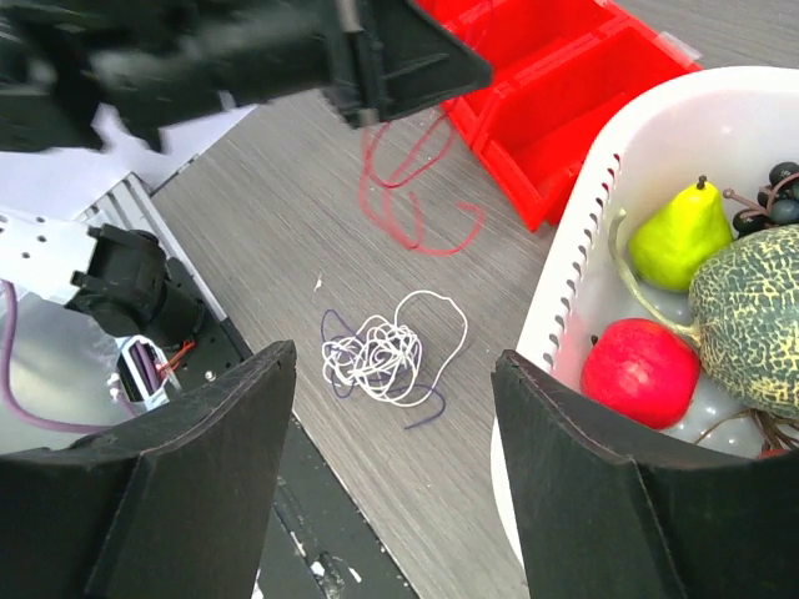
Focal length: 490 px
* **side shift to align with the red divided bin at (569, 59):** Right by 0.154 m.
* **depth of the red divided bin:** 0.440 m.
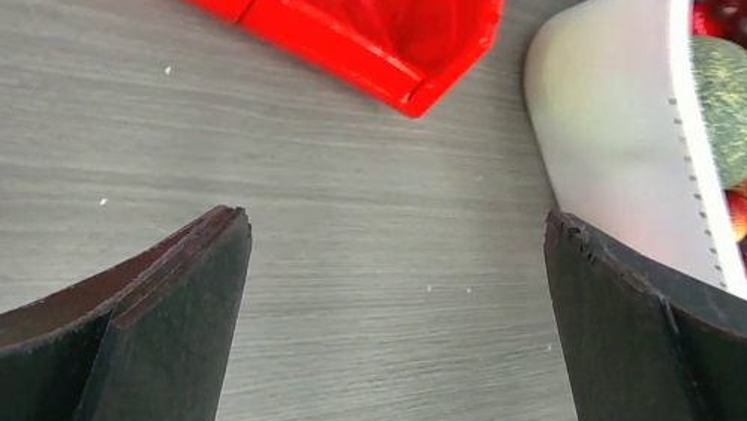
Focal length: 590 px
* **side shift to align with the white basket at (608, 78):** Right by 0.126 m.
* **depth of the white basket:** 0.357 m.
